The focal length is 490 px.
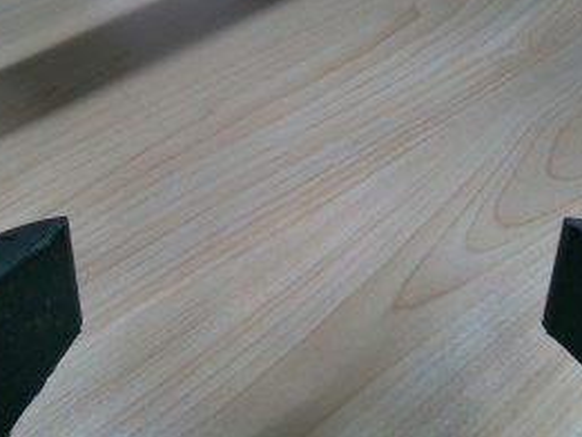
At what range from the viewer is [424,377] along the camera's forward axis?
0.14 meters

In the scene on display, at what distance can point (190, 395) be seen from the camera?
0.476 feet

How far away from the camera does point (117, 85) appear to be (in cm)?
27.3

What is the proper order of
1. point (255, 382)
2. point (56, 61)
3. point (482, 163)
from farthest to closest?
point (56, 61)
point (482, 163)
point (255, 382)

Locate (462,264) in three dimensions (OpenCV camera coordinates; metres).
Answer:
(0.058, 0.015, 0.168)

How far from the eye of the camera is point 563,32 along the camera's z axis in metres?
0.26

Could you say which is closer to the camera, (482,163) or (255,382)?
(255,382)

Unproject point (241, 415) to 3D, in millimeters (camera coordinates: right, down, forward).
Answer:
(-14, 57, 140)

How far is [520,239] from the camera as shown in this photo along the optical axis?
0.570 ft

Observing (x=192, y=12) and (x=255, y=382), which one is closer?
(x=255, y=382)

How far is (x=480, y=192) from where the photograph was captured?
0.19 metres

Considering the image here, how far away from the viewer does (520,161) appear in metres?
0.20

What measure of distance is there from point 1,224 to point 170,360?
10.9cm

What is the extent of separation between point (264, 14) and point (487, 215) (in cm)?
20.8

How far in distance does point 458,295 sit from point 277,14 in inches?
8.97

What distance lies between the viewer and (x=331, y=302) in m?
0.16

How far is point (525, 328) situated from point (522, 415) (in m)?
0.03

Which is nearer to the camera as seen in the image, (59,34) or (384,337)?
(384,337)

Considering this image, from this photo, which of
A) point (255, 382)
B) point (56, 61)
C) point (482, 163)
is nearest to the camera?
point (255, 382)

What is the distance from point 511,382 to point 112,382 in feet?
0.39

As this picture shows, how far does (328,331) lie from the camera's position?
0.511 ft

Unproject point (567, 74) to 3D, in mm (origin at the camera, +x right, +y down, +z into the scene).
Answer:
(132, -69, 238)

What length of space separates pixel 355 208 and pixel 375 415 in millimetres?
79
